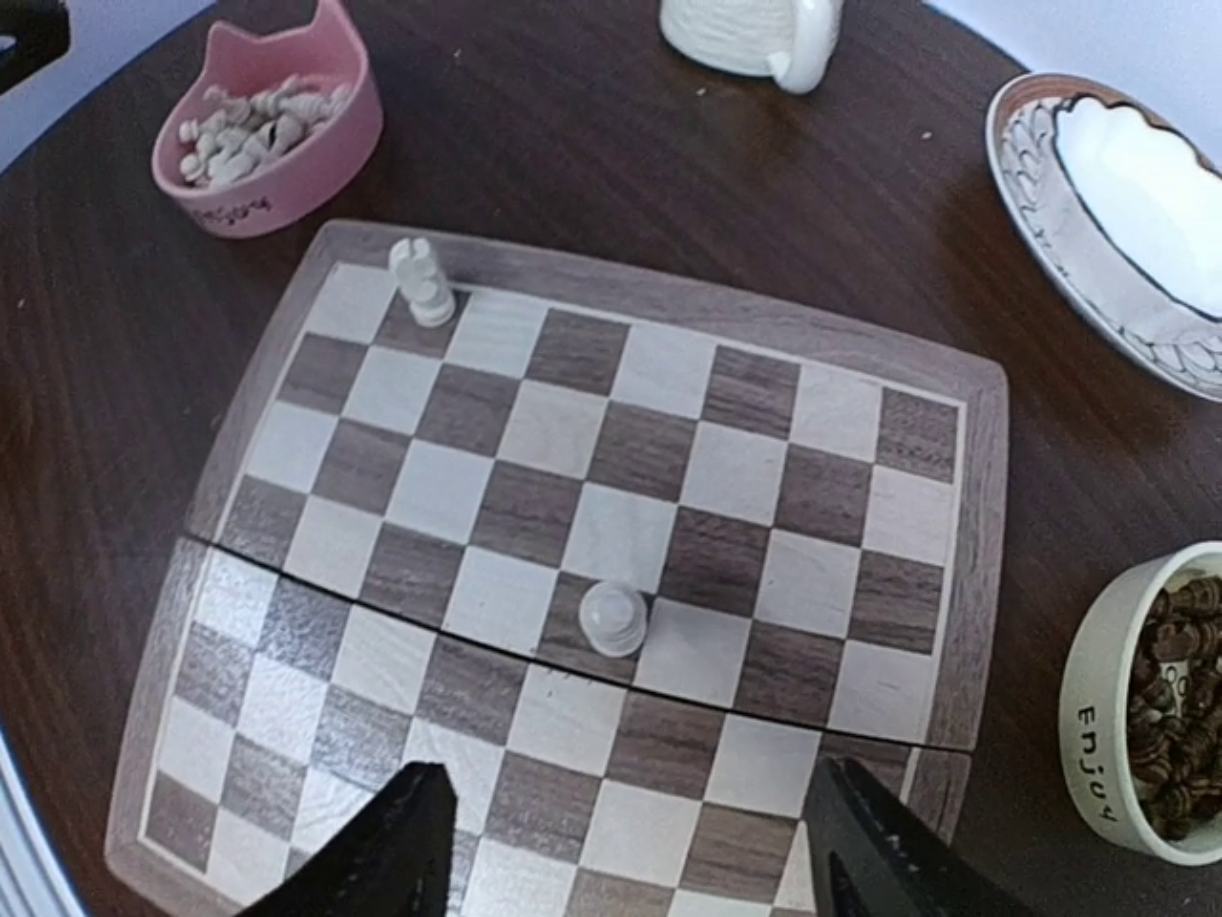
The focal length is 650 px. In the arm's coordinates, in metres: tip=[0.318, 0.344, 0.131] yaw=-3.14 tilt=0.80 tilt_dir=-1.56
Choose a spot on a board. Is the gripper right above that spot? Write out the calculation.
Board: at (783, 469)
Where the gripper would land: (636, 756)
Error right in the picture ≈ 0.050 m
Error up in the picture ≈ 0.088 m
Picture right, in the arm's axes = (cos(yaw), sin(yaw)) = (cos(-3.14), sin(-3.14)) = (-1.000, -0.002)
Picture up, in the arm's axes = (-sin(yaw), cos(yaw)) = (0.002, -1.000)
Move = error right × picture right + error up × picture up = 0.050 × (-1.000, -0.002) + 0.088 × (0.002, -1.000) = (-0.050, -0.088) m
New position = tip + move = (0.318, 0.344) + (-0.050, -0.088) = (0.268, 0.256) m
Distance to move = √((-0.050)² + (-0.088)²) = 0.101 m
Lined up (within 0.02 m)? 0.101 ≥ 0.02, so no
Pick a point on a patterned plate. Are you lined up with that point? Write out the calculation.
Patterned plate: at (1024, 106)
Where the gripper would land: (636, 756)
Error right in the picture ≈ 0.215 m
Error up in the picture ≈ 0.284 m
Picture right, in the arm's axes = (cos(yaw), sin(yaw)) = (cos(-3.14), sin(-3.14)) = (-1.000, -0.002)
Picture up, in the arm's axes = (-sin(yaw), cos(yaw)) = (0.002, -1.000)
Move = error right × picture right + error up × picture up = 0.215 × (-1.000, -0.002) + 0.284 × (0.002, -1.000) = (-0.214, -0.284) m
New position = tip + move = (0.318, 0.344) + (-0.214, -0.284) = (0.104, 0.060) m
Distance to move = √((-0.214)² + (-0.284)²) = 0.356 m
Lined up (within 0.02 m)? 0.356 ≥ 0.02, so no
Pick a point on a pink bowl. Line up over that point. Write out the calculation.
Pink bowl: at (243, 62)
Where the gripper would land: (636, 756)
Error right in the picture ≈ -0.215 m
Error up in the picture ≈ 0.331 m
Picture right, in the arm's axes = (cos(yaw), sin(yaw)) = (cos(-3.14), sin(-3.14)) = (-1.000, -0.002)
Picture up, in the arm's axes = (-sin(yaw), cos(yaw)) = (0.002, -1.000)
Move = error right × picture right + error up × picture up = -0.215 × (-1.000, -0.002) + 0.331 × (0.002, -1.000) = (0.216, -0.331) m
New position = tip + move = (0.318, 0.344) + (0.216, -0.331) = (0.534, 0.013) m
Distance to move = √(0.216² + (-0.331)²) = 0.395 m
Lined up before moving (within 0.02 m)? 0.395 ≥ 0.02, so no
